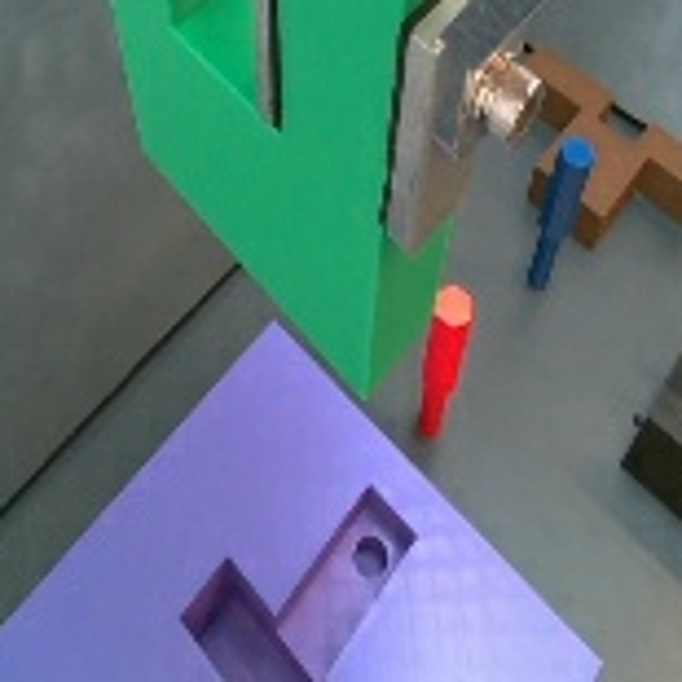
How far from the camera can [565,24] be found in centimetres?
61.7

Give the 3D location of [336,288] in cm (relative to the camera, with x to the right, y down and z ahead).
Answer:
(-0.1, -1.0, 17.8)

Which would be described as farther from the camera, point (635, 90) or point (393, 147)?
point (635, 90)

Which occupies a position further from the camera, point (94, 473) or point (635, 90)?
point (635, 90)

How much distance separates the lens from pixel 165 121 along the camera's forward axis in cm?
20.7

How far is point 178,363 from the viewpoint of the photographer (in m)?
0.481

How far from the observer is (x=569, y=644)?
0.355m

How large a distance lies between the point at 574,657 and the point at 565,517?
100 mm

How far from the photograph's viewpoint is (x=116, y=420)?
0.460 metres

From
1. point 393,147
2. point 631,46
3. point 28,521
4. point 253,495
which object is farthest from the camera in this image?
point 631,46

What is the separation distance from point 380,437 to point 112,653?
16.6 centimetres

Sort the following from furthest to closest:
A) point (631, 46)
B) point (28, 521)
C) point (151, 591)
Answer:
point (631, 46), point (28, 521), point (151, 591)

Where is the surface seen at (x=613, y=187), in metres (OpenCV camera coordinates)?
(0.208, -0.089, 0.528)

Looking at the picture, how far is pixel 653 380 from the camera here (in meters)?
0.490

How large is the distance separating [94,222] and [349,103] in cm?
35.2

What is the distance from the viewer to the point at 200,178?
207mm

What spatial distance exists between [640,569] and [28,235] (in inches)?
16.07

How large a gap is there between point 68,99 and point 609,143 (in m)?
0.407

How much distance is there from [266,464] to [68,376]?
0.149 m

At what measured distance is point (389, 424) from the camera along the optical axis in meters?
0.467

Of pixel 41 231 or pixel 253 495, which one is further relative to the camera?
pixel 41 231

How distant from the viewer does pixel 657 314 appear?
0.515m

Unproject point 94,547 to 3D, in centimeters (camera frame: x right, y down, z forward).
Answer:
(-13.1, 8.2, 36.6)
